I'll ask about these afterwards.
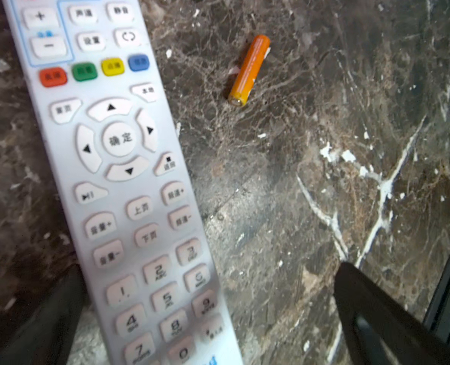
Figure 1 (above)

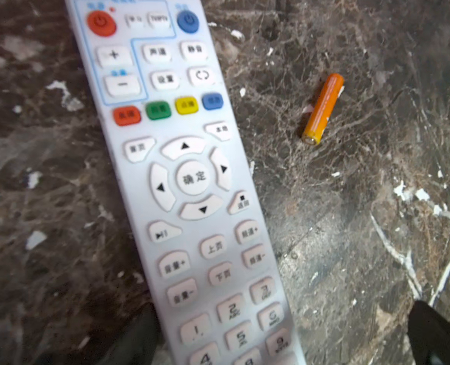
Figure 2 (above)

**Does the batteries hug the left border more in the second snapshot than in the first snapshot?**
No

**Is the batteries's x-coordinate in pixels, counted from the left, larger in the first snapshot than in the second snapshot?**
No

